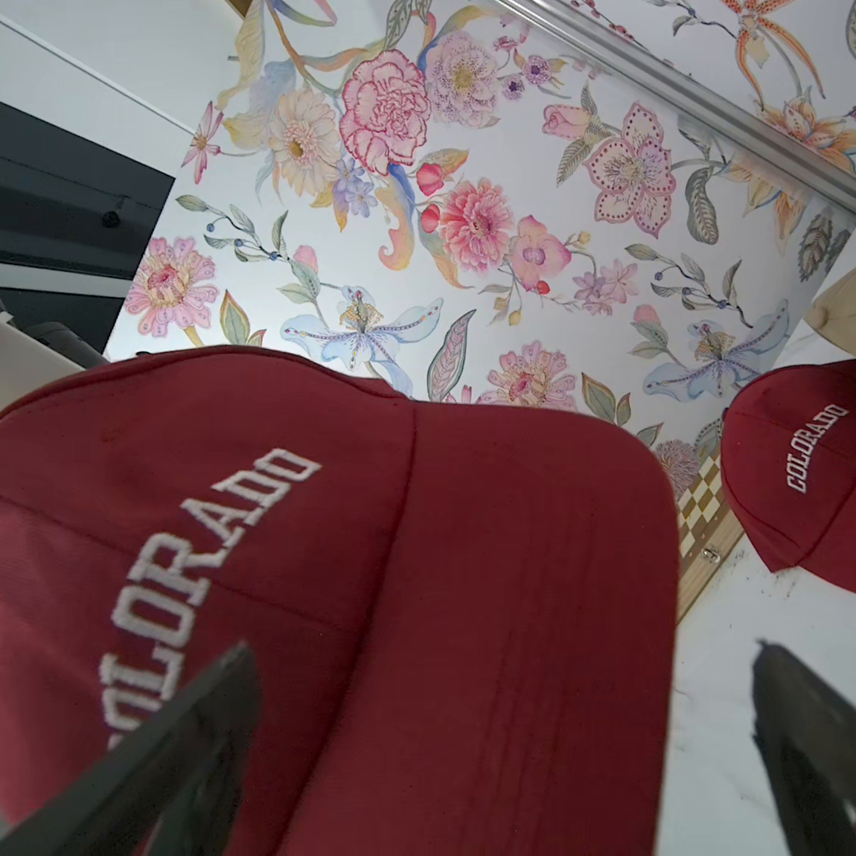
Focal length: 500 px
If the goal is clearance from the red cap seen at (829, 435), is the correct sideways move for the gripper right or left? left
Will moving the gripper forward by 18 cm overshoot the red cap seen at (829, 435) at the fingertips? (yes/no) no
